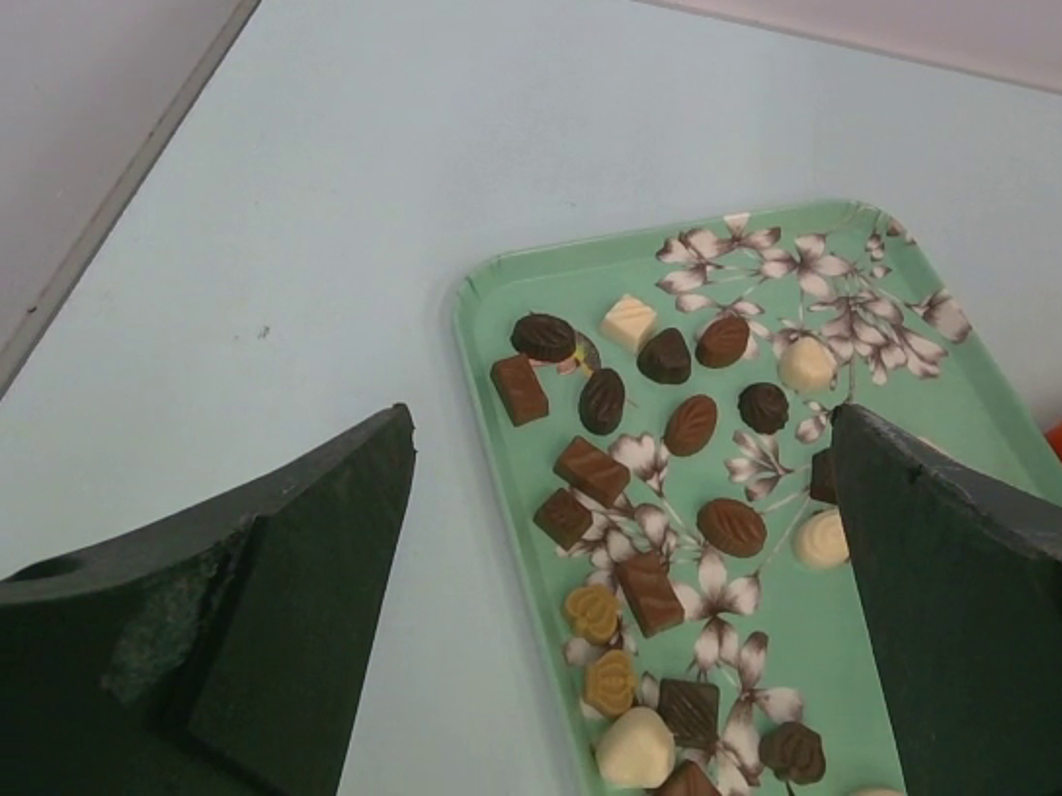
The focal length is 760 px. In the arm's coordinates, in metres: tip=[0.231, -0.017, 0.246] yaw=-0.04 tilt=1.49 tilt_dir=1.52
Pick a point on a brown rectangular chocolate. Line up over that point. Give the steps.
Brown rectangular chocolate: pixel (586, 465)
Where the gripper would land: (547, 661)
Offset right in the image ~ 0.014 m
Offset up in the image ~ 0.092 m
Image right, in the arm's axes = (cos(yaw), sin(yaw)) = (cos(-0.04), sin(-0.04)) = (0.999, -0.040)
Image up, in the arm's axes = (-sin(yaw), cos(yaw)) = (0.040, 0.999)
Move = offset right * image right + offset up * image up = 0.014 * (0.999, -0.040) + 0.092 * (0.040, 0.999) = (0.018, 0.091) m
New position = tip + move = (0.231, -0.017) + (0.018, 0.091) = (0.249, 0.074) m
Length of the move = sqrt(0.018**2 + 0.091**2) = 0.093 m
Lined up before the move (within 0.02 m)? 0.093 >= 0.02, so no
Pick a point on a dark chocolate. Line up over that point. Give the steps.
Dark chocolate: pixel (643, 576)
Where the gripper would land: (547, 661)
Offset right in the image ~ 0.043 m
Offset up in the image ~ 0.038 m
Image right, in the arm's axes = (cos(yaw), sin(yaw)) = (cos(-0.04), sin(-0.04)) = (0.999, -0.040)
Image up, in the arm's axes = (-sin(yaw), cos(yaw)) = (0.040, 0.999)
Move = offset right * image right + offset up * image up = 0.043 * (0.999, -0.040) + 0.038 * (0.040, 0.999) = (0.044, 0.036) m
New position = tip + move = (0.231, -0.017) + (0.044, 0.036) = (0.275, 0.019) m
Length of the move = sqrt(0.044**2 + 0.036**2) = 0.057 m
Lined up before the move (within 0.02 m)? 0.057 >= 0.02, so no
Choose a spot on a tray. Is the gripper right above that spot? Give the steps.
Tray: pixel (832, 270)
Where the gripper would land: (547, 661)
Offset right in the image ~ 0.172 m
Offset up in the image ~ 0.247 m
Image right, in the arm's axes = (cos(yaw), sin(yaw)) = (cos(-0.04), sin(-0.04)) = (0.999, -0.040)
Image up, in the arm's axes = (-sin(yaw), cos(yaw)) = (0.040, 0.999)
Move = offset right * image right + offset up * image up = 0.172 * (0.999, -0.040) + 0.247 * (0.040, 0.999) = (0.182, 0.240) m
New position = tip + move = (0.231, -0.017) + (0.182, 0.240) = (0.413, 0.223) m
Length of the move = sqrt(0.182**2 + 0.240**2) = 0.301 m
Lined up (within 0.02 m)? 0.301 >= 0.02, so no
